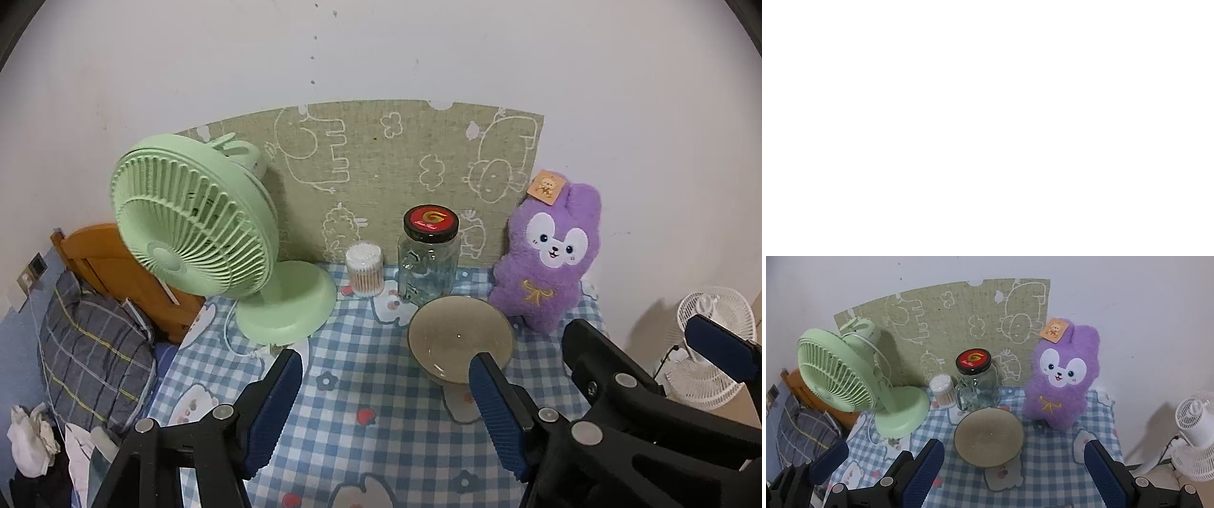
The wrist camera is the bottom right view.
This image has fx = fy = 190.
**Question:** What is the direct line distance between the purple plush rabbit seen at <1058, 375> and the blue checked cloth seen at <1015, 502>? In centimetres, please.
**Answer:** 24.5cm

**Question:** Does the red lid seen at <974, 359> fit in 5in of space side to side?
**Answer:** Yes

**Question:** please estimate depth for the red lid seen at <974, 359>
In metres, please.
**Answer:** 0.365m

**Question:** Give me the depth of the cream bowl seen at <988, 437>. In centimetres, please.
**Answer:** 36.5cm

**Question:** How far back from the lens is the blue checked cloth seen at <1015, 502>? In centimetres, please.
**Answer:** 29.8cm

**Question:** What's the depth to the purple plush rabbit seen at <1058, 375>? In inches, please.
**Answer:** 13.5in

